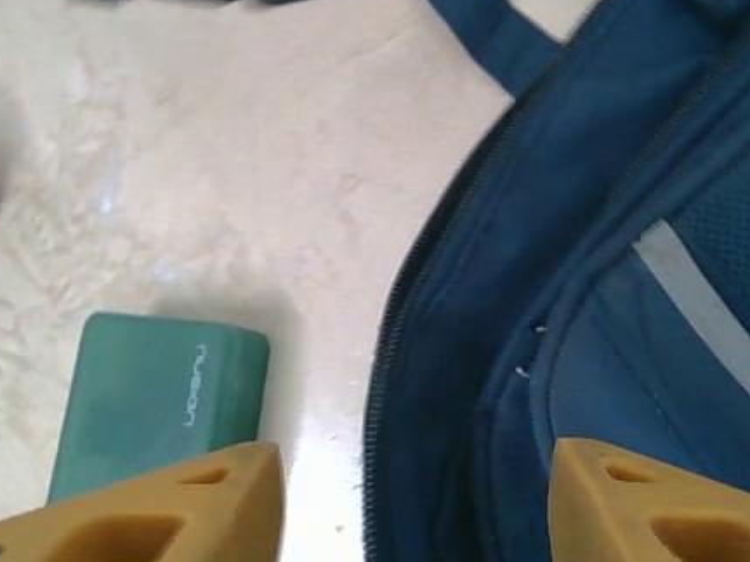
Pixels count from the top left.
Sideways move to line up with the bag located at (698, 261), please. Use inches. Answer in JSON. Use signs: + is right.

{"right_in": 2.3}

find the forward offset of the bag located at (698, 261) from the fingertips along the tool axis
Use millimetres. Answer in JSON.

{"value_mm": 59}

